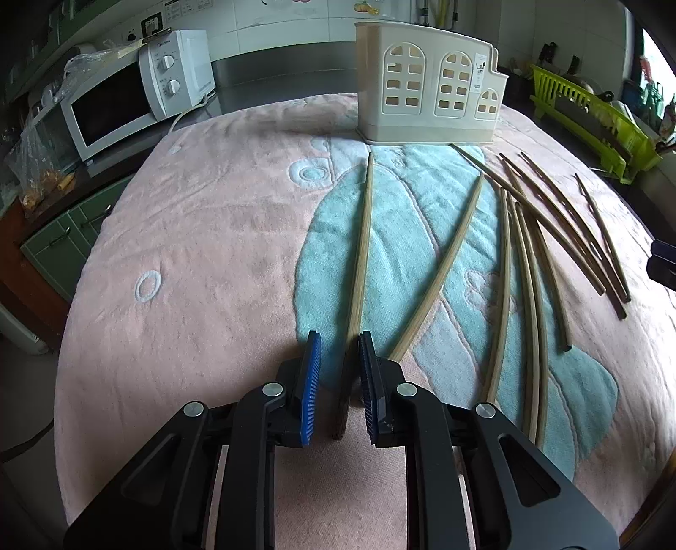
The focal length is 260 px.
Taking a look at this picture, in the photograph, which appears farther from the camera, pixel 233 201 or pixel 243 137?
pixel 243 137

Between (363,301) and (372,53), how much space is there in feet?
0.764

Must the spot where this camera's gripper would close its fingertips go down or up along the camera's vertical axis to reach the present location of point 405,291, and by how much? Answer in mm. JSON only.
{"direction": "up", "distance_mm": 25}

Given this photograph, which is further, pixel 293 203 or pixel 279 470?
pixel 293 203

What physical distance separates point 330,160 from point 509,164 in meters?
0.216

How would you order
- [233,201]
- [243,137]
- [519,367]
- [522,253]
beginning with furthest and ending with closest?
1. [243,137]
2. [233,201]
3. [522,253]
4. [519,367]

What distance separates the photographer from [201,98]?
53.3 cm

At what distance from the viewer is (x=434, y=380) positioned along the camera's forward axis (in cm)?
11.6

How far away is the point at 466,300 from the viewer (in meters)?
0.145

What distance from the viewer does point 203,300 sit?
0.473ft

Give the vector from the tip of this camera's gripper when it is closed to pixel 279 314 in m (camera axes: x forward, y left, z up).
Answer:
(0.008, 0.033, 0.012)

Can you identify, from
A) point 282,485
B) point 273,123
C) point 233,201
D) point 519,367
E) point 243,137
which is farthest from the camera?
point 273,123

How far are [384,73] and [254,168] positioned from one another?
6.40 inches

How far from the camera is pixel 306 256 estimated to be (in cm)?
16.3

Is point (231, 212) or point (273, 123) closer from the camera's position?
point (231, 212)

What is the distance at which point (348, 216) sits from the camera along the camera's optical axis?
0.186 meters

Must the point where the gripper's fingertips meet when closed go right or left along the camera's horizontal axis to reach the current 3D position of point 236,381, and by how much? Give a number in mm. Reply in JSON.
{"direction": "left", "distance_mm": 52}

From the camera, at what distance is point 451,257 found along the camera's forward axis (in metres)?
0.160

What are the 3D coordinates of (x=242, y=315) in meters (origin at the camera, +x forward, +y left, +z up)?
(0.138, 0.055, -0.024)

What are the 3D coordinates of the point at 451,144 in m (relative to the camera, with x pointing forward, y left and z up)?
(0.269, -0.135, 0.158)

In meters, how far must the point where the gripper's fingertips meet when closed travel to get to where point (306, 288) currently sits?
0.038

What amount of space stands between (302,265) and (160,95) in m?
0.665

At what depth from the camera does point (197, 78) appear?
477 millimetres

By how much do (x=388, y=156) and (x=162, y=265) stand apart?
9.08 inches

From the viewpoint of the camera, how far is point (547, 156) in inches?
11.31

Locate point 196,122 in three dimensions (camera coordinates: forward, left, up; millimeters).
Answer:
(407, 294, 309)

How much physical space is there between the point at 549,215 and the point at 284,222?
0.822 feet
